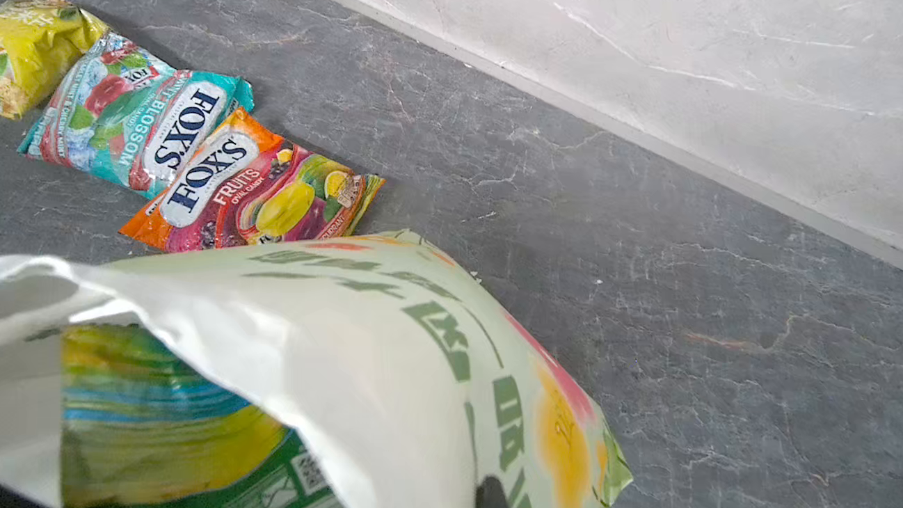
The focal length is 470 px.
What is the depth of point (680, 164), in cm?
47.9
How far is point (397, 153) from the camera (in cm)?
44.7
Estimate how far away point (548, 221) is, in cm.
42.7
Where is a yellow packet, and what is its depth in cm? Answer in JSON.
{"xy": [11, 62], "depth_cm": 38.9}
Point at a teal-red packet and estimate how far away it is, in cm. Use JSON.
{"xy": [131, 114], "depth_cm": 39.6}
